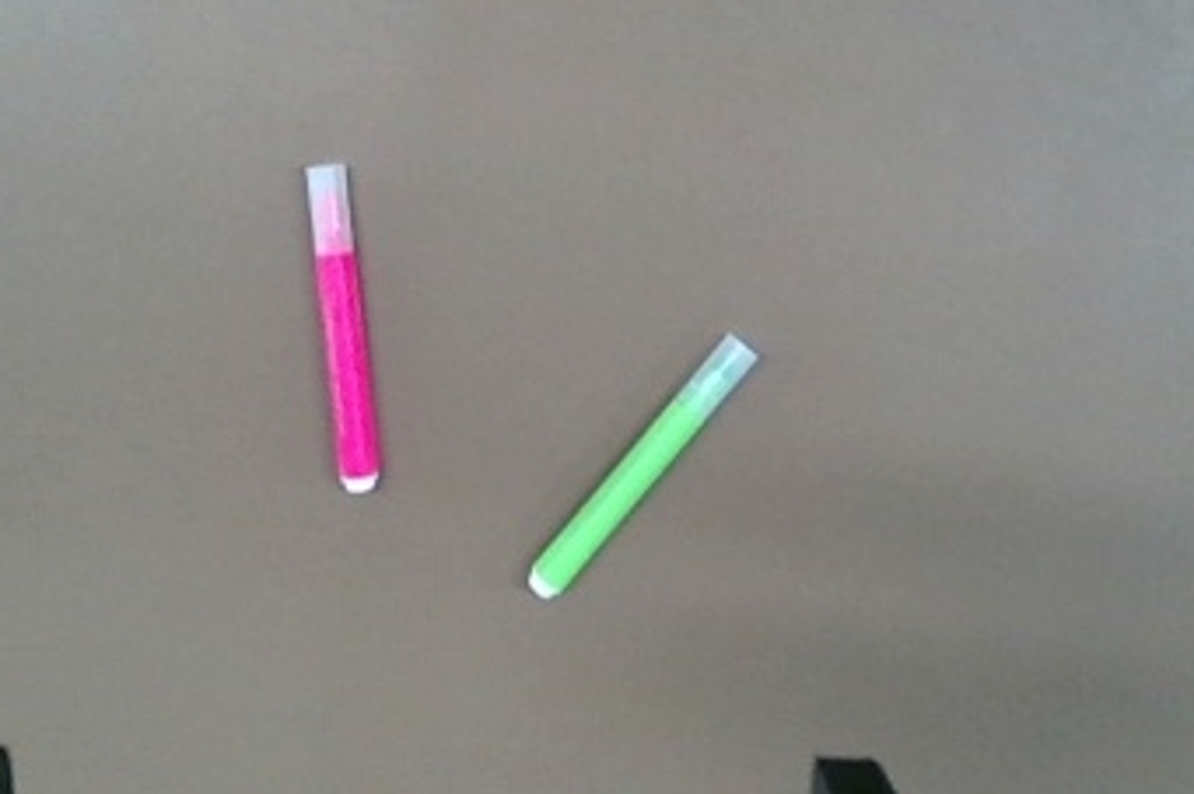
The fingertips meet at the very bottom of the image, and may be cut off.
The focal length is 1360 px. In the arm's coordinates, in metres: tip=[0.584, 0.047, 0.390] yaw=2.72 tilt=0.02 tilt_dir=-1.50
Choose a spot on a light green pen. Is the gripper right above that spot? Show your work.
Light green pen: at (642, 466)
Going straight down, the gripper lands at: (491, 354)
Error right in the image: about 0.060 m
Error up in the image: about -0.046 m
Image right, in the arm's axes = (cos(yaw), sin(yaw)) = (cos(2.72), sin(2.72)) = (-0.912, 0.409)
Image up, in the arm's axes = (-sin(yaw), cos(yaw)) = (-0.409, -0.912)
Move = error right * image right + error up * image up = 0.060 * (-0.912, 0.409) + (-0.046) * (-0.409, -0.912) = (-0.036, 0.066) m
New position = tip + move = (0.584, 0.047) + (-0.036, 0.066) = (0.548, 0.113) m
Distance to move = sqrt((-0.036)^2 + 0.066^2) = 0.075 m
Lined up (within 0.02 m)? 0.075 >= 0.02, so no
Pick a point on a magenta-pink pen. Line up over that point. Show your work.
Magenta-pink pen: at (323, 180)
Going straight down, the gripper lands at: (491, 354)
Error right in the image: about -0.066 m
Error up in the image: about 0.071 m
Image right, in the arm's axes = (cos(yaw), sin(yaw)) = (cos(2.72), sin(2.72)) = (-0.912, 0.409)
Image up, in the arm's axes = (-sin(yaw), cos(yaw)) = (-0.409, -0.912)
Move = error right * image right + error up * image up = -0.066 * (-0.912, 0.409) + 0.071 * (-0.409, -0.912) = (0.031, -0.092) m
New position = tip + move = (0.584, 0.047) + (0.031, -0.092) = (0.615, -0.045) m
Distance to move = sqrt(0.031^2 + (-0.092)^2) = 0.097 m
Already lined up (within 0.02 m)? 0.097 >= 0.02, so no
